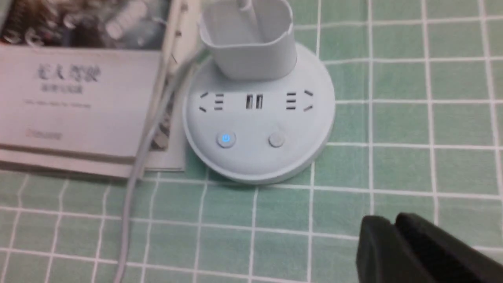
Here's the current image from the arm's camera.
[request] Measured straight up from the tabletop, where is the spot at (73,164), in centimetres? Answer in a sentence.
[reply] Relative to the tabletop, the height of the spot at (73,164) is 3cm.
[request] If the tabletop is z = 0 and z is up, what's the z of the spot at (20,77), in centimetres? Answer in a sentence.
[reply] Measured up from the tabletop, the spot at (20,77) is at 3cm.
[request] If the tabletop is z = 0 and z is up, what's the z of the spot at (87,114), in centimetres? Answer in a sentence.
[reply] Relative to the tabletop, the height of the spot at (87,114) is 4cm.
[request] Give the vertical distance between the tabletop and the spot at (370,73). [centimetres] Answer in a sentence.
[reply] The spot at (370,73) is 0cm above the tabletop.
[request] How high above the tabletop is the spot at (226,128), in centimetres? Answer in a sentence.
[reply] Measured up from the tabletop, the spot at (226,128) is at 3cm.
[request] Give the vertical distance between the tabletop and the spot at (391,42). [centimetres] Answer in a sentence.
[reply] The spot at (391,42) is 0cm above the tabletop.
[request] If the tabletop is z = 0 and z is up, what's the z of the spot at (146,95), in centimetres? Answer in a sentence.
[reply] Relative to the tabletop, the height of the spot at (146,95) is 3cm.
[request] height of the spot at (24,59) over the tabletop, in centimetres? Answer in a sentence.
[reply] Relative to the tabletop, the height of the spot at (24,59) is 3cm.
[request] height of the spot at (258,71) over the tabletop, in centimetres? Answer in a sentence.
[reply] Measured up from the tabletop, the spot at (258,71) is at 5cm.
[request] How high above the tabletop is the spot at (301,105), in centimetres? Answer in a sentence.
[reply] The spot at (301,105) is 3cm above the tabletop.
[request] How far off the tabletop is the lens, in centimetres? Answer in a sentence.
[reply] The camera is 31cm above the tabletop.
